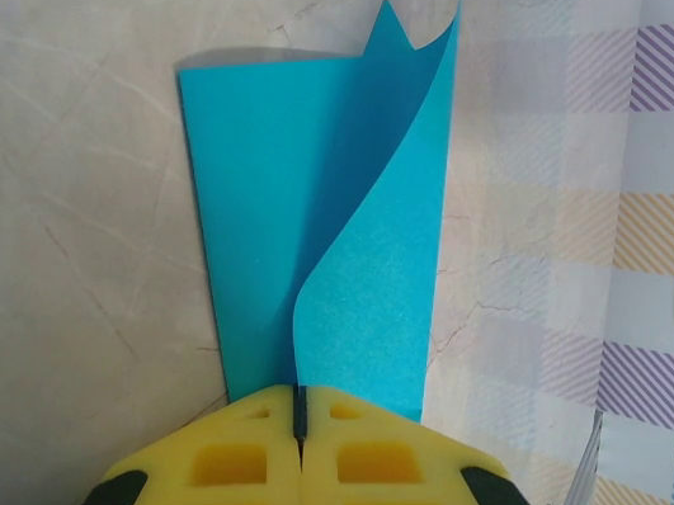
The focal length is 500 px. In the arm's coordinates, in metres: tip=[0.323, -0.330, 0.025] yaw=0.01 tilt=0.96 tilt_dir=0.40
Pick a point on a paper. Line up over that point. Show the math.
Paper: pixel (317, 237)
Going straight down, the gripper lands at: (275, 405)
Offset right in the picture: about 0.005 m
Offset up in the picture: about 0.033 m
Picture right, in the arm's axes = (cos(yaw), sin(yaw)) = (cos(0.01), sin(0.01)) = (1.000, 0.010)
Picture up, in the arm's axes = (-sin(yaw), cos(yaw)) = (-0.010, 1.000)
Move = offset right * picture right + offset up * picture up = 0.005 * (1.000, 0.010) + 0.033 * (-0.010, 1.000) = (0.005, 0.033) m
New position = tip + move = (0.323, -0.330) + (0.005, 0.033) = (0.328, -0.297) m
Distance to move = sqrt(0.005^2 + 0.033^2) = 0.033 m
Lined up before the move (within 0.02 m)? 0.033 >= 0.02, so no
